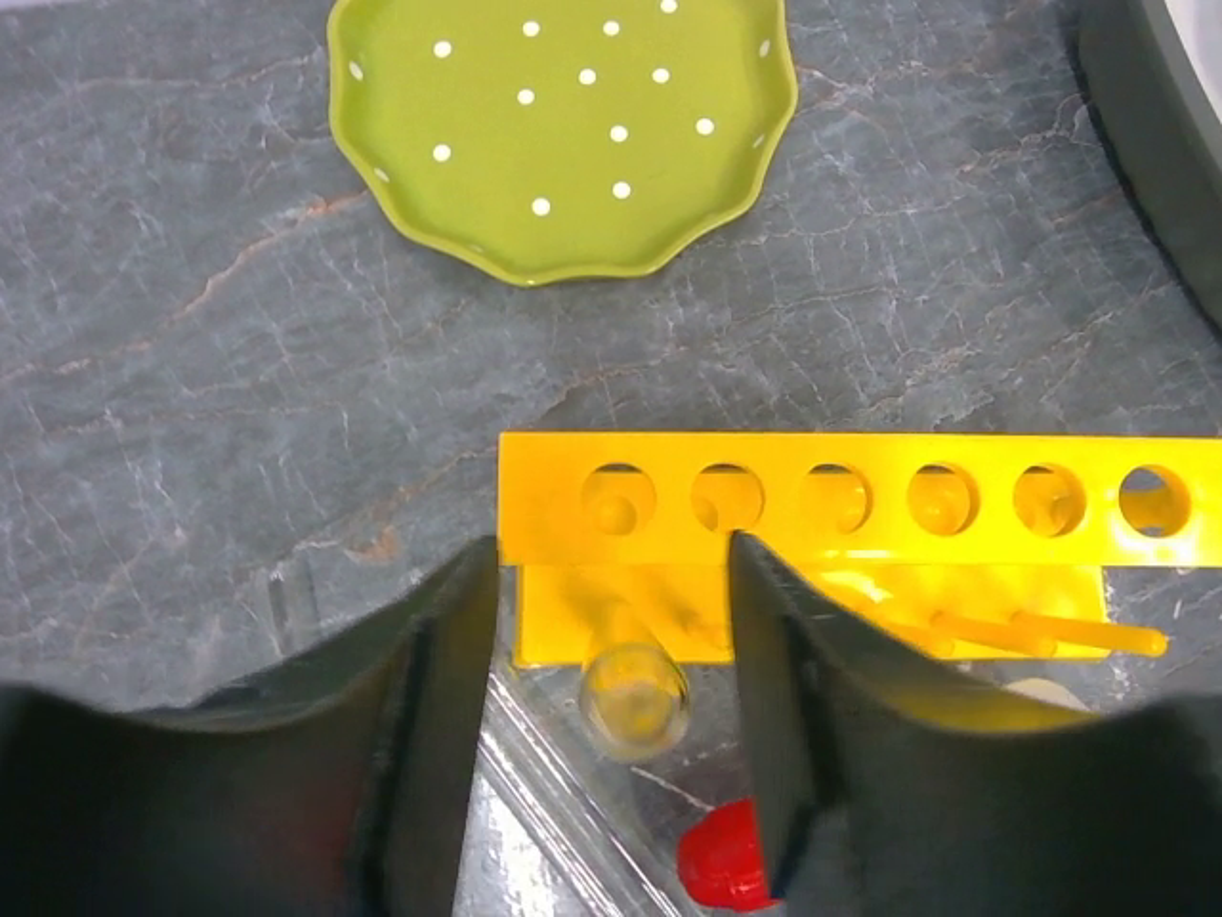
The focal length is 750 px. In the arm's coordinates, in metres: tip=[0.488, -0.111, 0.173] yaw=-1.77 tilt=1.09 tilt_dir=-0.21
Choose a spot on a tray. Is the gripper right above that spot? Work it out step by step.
Tray: pixel (545, 142)
Spot straight below the gripper: (613, 584)
Gap right in the picture ≈ -0.029 m
Gap up in the picture ≈ 0.187 m
Picture right, in the arm's axes = (cos(yaw), sin(yaw)) = (cos(-1.77), sin(-1.77)) = (-0.198, -0.980)
Picture up, in the arm's axes = (-sin(yaw), cos(yaw)) = (0.980, -0.198)
Move = gap right · picture right + gap up · picture up = -0.029 · (-0.198, -0.980) + 0.187 · (0.980, -0.198) = (0.189, -0.009) m
Goal = tip + move = (0.488, -0.111) + (0.189, -0.009) = (0.677, -0.120) m
Length of the move = √(0.189² + (-0.009)²) = 0.189 m
Lined up (within 0.02 m)? 0.189 ≥ 0.02, so no
